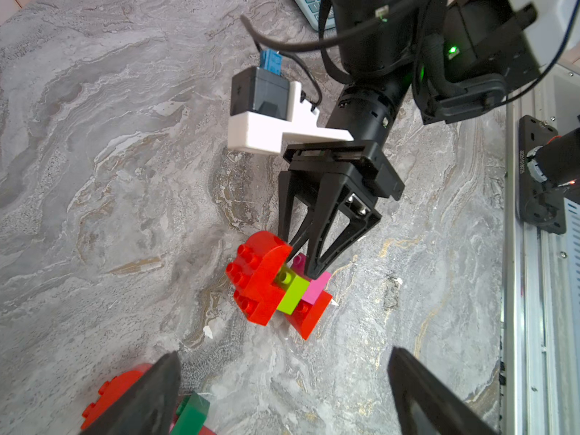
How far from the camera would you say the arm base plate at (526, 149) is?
Around 404 millimetres.
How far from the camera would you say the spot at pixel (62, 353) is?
Around 206 millimetres.
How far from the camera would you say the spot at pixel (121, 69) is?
Around 305 millimetres.
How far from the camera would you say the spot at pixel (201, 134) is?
Around 301 millimetres.
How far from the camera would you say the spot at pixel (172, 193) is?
Around 270 millimetres.
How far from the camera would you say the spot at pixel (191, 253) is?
Around 255 millimetres.
